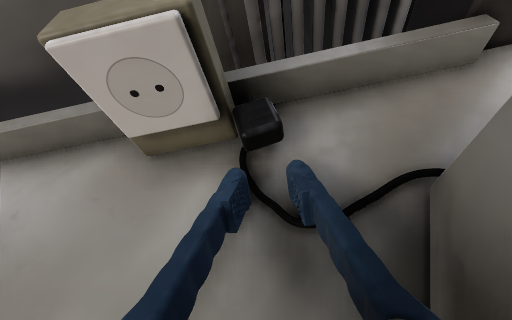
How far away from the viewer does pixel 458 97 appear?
21.4cm

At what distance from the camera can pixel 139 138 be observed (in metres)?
0.21

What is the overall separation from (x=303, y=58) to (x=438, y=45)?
4.91 inches

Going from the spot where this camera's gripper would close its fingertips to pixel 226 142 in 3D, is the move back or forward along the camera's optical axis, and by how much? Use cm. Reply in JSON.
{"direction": "forward", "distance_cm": 5.6}

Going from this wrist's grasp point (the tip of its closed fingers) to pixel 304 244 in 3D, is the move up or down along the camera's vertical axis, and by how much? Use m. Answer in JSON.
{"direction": "down", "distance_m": 0.041}

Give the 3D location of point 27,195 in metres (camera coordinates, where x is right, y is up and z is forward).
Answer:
(-0.235, -0.036, 0.237)

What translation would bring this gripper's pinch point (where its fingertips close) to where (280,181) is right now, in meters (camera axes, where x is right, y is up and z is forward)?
(0.011, 0.000, 0.019)

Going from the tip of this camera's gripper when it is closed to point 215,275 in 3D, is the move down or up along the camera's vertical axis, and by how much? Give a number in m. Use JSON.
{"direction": "down", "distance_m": 0.062}

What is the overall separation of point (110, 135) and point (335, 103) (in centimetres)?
25.0

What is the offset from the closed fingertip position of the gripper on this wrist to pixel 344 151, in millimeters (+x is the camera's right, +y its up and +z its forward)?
(68, 25, 26)

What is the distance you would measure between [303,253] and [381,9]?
2.100 feet

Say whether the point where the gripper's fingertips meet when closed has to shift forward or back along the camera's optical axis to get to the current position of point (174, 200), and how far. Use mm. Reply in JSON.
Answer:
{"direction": "forward", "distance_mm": 27}

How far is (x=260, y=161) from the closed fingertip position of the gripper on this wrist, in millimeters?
39

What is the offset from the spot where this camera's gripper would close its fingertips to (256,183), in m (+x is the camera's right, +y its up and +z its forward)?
(-0.009, -0.002, 0.022)

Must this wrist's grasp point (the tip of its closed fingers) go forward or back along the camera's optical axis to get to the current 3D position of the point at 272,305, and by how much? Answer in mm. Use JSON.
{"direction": "back", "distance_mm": 31}

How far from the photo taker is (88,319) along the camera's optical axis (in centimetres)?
15.8

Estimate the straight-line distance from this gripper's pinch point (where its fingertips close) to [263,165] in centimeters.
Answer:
3.5

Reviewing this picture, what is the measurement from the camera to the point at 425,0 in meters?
0.27

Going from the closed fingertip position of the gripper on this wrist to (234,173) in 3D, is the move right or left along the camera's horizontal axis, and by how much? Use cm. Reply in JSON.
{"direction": "left", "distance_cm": 2.5}

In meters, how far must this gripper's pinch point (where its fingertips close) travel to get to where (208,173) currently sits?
0.07
